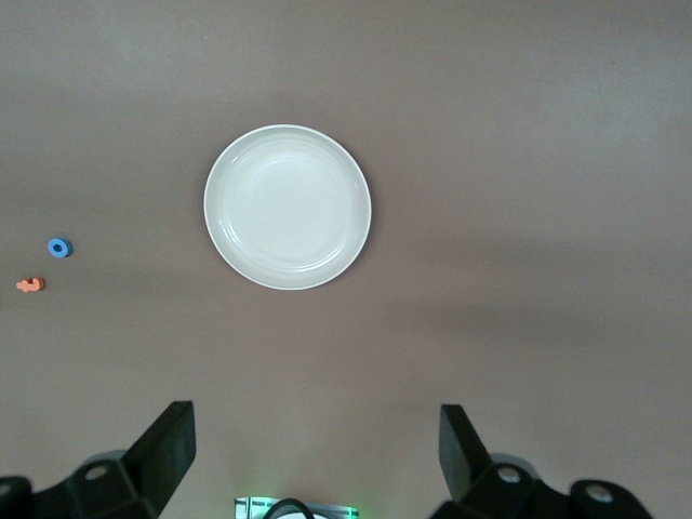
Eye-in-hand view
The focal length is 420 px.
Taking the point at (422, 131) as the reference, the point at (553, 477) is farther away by 5.5 inches.
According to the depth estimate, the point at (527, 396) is 23.4 inches from the camera.
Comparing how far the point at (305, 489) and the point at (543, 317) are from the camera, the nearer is the point at (543, 317).
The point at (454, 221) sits 20.6 inches from the camera.
